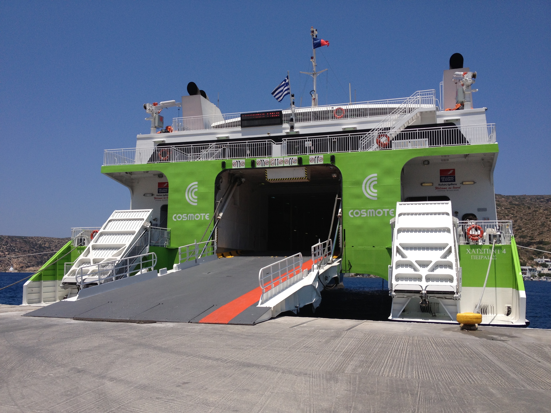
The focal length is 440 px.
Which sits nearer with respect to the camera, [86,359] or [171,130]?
[86,359]

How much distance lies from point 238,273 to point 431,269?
6214mm

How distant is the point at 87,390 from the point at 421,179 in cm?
1617

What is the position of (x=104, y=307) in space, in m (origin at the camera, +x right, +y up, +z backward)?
(-4.32, -2.56, -11.13)

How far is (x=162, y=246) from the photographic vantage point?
18.2 m

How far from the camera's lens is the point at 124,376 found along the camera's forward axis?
208 inches

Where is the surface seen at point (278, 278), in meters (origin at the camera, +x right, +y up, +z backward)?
(0.09, -1.90, -11.64)

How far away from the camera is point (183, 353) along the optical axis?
21.2 ft

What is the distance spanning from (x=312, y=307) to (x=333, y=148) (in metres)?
9.01

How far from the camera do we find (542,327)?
24.0 meters

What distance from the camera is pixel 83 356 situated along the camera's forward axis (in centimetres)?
627

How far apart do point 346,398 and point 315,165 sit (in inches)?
546

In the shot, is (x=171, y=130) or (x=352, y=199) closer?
(x=352, y=199)

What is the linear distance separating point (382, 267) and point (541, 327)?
13914 millimetres

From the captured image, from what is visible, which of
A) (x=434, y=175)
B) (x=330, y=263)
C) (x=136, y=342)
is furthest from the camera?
(x=434, y=175)

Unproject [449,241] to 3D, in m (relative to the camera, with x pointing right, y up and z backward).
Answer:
(4.80, -0.97, -12.15)

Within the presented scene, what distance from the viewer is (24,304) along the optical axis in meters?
15.1

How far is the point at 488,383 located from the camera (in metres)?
4.88

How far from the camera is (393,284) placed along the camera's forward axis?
37.9 ft

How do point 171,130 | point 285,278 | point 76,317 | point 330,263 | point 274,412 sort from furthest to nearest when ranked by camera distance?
point 171,130, point 330,263, point 285,278, point 76,317, point 274,412

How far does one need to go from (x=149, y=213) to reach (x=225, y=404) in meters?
13.5

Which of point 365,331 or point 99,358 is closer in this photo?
point 99,358

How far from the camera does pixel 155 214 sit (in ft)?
69.4
